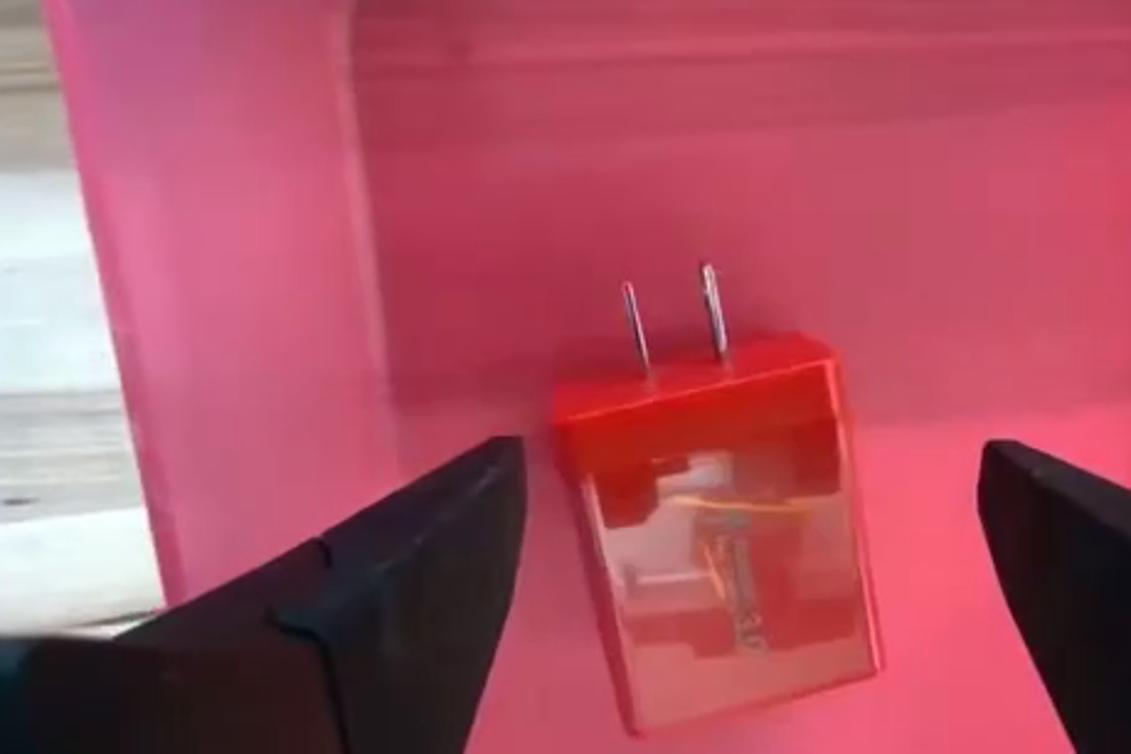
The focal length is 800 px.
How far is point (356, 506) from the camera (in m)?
0.143
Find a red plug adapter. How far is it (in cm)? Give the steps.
Pixel: (718, 523)
Edges: (583, 524), (847, 456)
Size in pixels = √((847 − 583)² + (524 − 456)²) = 273 px
True size ≈ 4.3 cm
Depth = focal length × true size ÷ size in pixels = 800 × 4.3 ÷ 273 = 12.6 cm
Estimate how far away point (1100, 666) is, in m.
0.080
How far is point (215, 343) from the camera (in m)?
0.135
